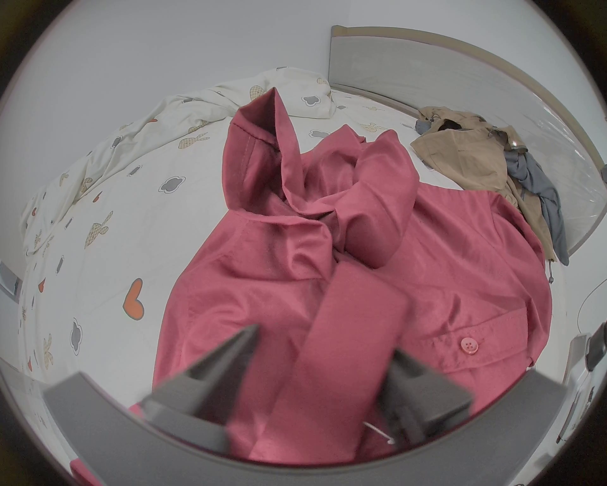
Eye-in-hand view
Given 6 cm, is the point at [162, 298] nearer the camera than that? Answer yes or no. no
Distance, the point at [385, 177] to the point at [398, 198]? 1.9 cm
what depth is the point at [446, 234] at 14.1 cm
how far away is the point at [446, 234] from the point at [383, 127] 36.3 cm
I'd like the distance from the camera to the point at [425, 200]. 15.4 cm
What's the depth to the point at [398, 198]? 10.7 cm
